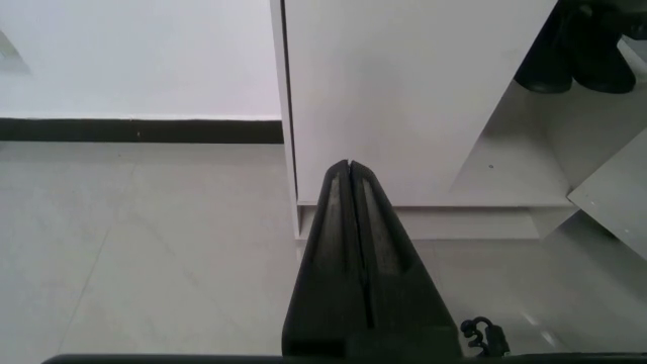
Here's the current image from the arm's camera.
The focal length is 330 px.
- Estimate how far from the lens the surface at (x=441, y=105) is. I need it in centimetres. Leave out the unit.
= 31.3
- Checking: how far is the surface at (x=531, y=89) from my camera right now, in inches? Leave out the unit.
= 13.0
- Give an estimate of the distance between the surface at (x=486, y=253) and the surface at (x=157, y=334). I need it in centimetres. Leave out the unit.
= 52.0
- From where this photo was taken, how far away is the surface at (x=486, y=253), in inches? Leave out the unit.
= 21.2
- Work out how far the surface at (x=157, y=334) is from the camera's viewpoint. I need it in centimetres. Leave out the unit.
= 45.2
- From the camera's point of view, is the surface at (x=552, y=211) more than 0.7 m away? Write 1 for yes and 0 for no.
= 0
